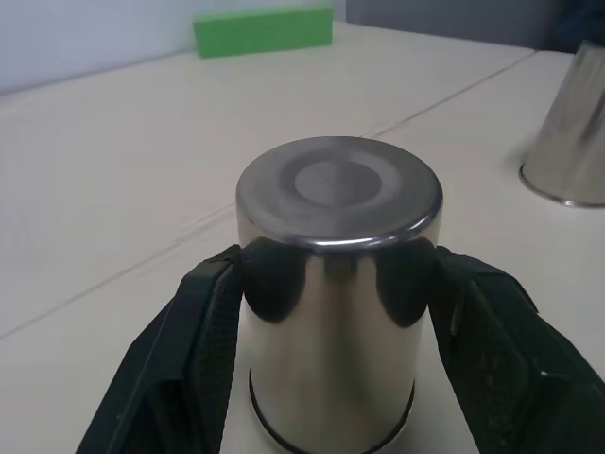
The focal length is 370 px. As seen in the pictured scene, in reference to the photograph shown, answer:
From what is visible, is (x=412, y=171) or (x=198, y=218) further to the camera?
(x=198, y=218)

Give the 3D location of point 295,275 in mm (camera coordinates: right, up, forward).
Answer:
(-2, -10, 80)

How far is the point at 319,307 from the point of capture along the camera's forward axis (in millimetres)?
83

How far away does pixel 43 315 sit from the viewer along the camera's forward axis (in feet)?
0.576

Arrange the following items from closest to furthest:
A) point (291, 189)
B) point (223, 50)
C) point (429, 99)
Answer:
point (291, 189), point (429, 99), point (223, 50)

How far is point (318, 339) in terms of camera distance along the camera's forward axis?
88 millimetres

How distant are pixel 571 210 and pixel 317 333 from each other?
0.212 m

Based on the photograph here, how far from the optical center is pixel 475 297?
2.82 inches

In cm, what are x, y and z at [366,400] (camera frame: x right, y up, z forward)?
(1.7, -4.6, 10.0)

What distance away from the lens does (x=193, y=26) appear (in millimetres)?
512

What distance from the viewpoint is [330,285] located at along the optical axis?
0.079m

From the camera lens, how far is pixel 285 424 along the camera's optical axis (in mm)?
108

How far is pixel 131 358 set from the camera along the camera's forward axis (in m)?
0.063

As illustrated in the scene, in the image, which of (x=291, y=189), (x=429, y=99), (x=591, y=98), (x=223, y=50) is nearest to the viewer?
(x=291, y=189)

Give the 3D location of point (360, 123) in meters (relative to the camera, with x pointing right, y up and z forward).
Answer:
(0.052, 0.095, 0.336)

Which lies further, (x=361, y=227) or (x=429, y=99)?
(x=429, y=99)

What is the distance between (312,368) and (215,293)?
34 mm

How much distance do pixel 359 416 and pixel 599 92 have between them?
205mm

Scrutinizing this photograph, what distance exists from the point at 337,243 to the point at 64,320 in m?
0.158

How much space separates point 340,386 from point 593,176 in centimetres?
20.8

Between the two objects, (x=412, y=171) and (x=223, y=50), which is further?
(x=223, y=50)

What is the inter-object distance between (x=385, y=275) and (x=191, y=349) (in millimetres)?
42

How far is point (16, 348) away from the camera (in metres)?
0.161
